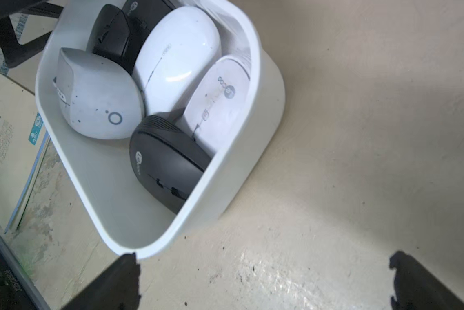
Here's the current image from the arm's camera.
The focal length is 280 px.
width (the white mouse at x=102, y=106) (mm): 76
